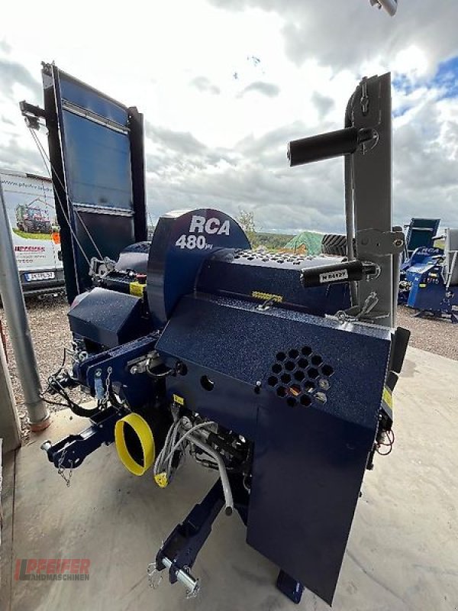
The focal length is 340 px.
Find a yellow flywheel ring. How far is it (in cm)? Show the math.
Location: (143, 441)
Opposite edges: (130, 414), (140, 474)
Span in the image = √((140 - 130)² + (474 - 414)²) = 61 px
Real span ≈ 25.7 cm
Depth = focal length · real span / span in the image = 340 · 25.7 / 61 = 143.2 cm
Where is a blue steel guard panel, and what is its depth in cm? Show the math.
Location: (287, 418)
Opposite edges: (241, 302), (330, 599)
Span in the image = √((330 - 241)² + (599 - 302)²) = 310 px
Real span ≈ 103.4 cm
Depth = focal length · real span / span in the image = 340 · 103.4 / 310 = 113.4 cm
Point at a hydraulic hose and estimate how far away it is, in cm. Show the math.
Location: (220, 469)
Opposite edges: (192, 433), (233, 510)
Span in the image = √((233 - 192)² + (510 - 433)²) = 87 px
Real span ≈ 35.0 cm
Depth = focal length · real span / span in the image = 340 · 35.0 / 87 = 136.8 cm
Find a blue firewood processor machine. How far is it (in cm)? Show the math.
Location: (227, 339)
Opposite edges: (48, 64), (330, 602)
Span in the image = √((330 - 48)² + (602 - 64)²) = 607 px
Real span ≈ 235.8 cm
Depth = focal length · real span / span in the image = 340 · 235.8 / 607 = 132.1 cm
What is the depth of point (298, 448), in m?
1.077
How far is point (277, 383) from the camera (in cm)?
109.6
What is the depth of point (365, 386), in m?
0.997
